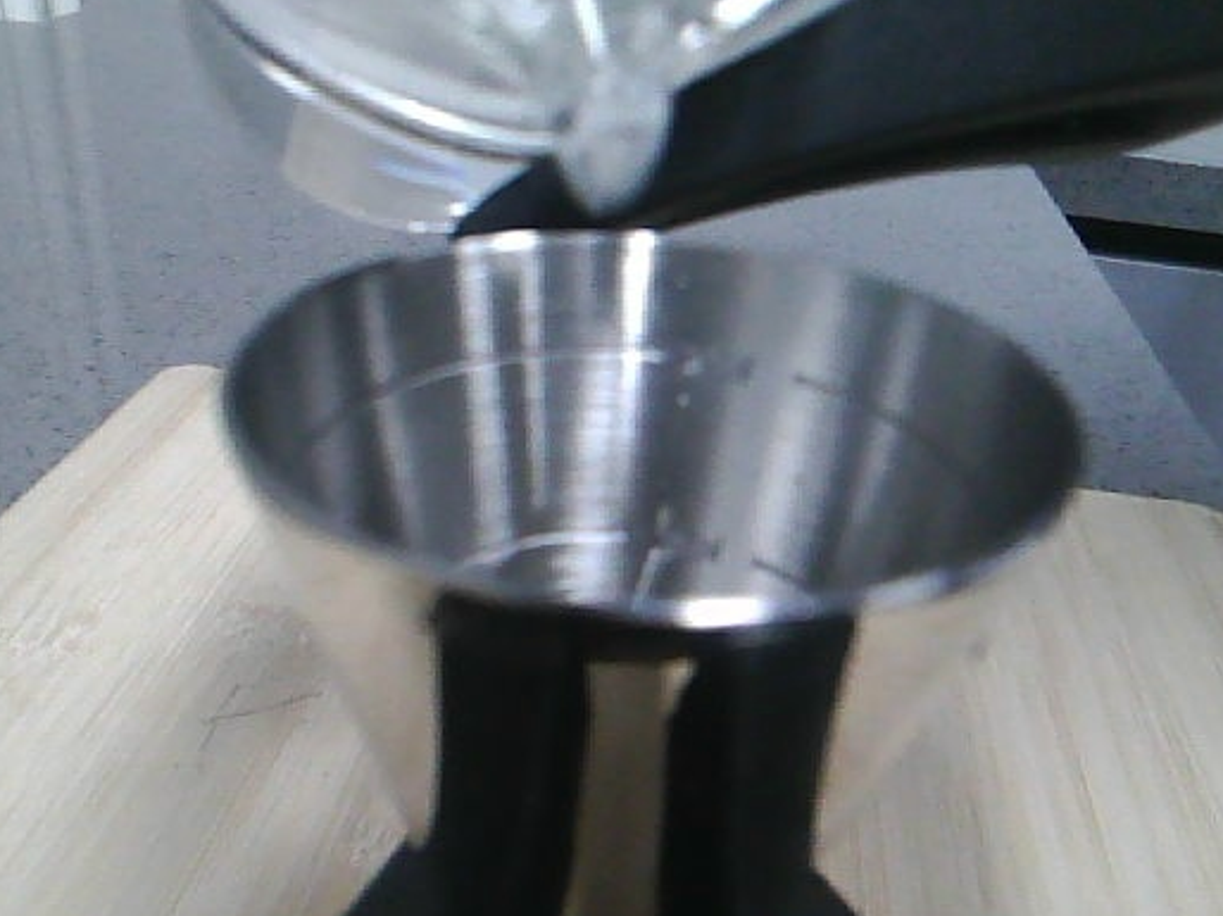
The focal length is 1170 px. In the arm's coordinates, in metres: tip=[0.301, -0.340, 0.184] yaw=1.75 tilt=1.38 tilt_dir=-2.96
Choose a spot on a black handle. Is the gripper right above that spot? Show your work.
Black handle: at (907, 79)
Going straight down, the gripper lands at: (594, 847)
Gap right in the picture ≈ 0.018 m
Gap up in the picture ≈ 0.005 m
Picture right, in the arm's axes = (cos(yaw), sin(yaw)) = (cos(1.75), sin(1.75)) = (-0.178, 0.984)
Picture up, in the arm's axes = (-sin(yaw), cos(yaw)) = (-0.984, -0.178)
Move = gap right × picture right + gap up × picture up = 0.018 × (-0.178, 0.984) + 0.005 × (-0.984, -0.178) = (-0.008, 0.017) m
Goal = tip + move = (0.301, -0.340) + (-0.008, 0.017) = (0.293, -0.323) m
Distance to move = √((-0.008)² + 0.017²) = 0.019 m
Lined up (within 0.02 m)? 0.019 < 0.02, so yes
